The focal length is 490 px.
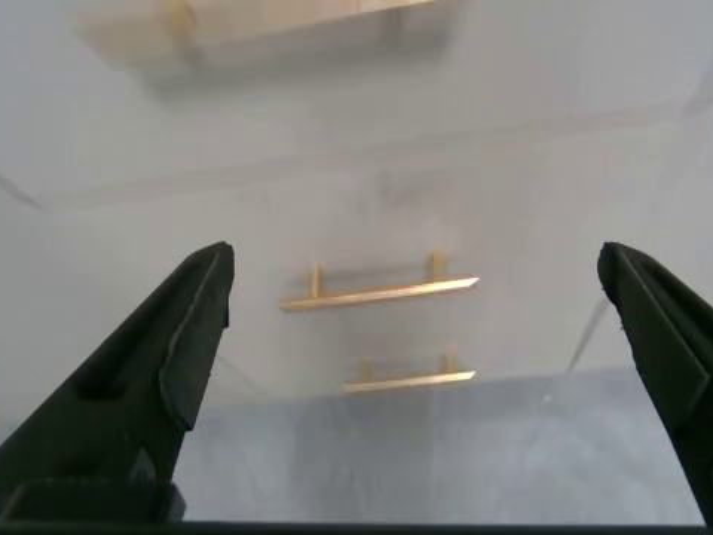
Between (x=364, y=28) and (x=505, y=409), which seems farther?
(x=505, y=409)

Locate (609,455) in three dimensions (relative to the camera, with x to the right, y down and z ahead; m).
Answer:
(0.375, 0.278, 0.695)

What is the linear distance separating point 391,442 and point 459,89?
640 millimetres

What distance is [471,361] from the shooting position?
62.6 cm

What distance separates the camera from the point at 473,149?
0.301 m

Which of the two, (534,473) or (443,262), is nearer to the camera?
(443,262)

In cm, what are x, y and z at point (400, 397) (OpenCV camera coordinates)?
(7.4, 21.7, 81.0)

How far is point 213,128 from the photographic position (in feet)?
0.913

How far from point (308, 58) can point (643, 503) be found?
738 mm

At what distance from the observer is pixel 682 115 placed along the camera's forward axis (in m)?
0.285

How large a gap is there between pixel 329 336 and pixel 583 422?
17.92 inches

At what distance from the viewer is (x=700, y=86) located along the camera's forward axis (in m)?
0.268

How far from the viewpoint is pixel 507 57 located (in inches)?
9.71

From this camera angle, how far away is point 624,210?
36.3 cm

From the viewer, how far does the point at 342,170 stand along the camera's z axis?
0.311m

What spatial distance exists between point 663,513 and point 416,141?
2.201ft

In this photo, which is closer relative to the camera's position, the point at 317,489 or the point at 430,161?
the point at 430,161
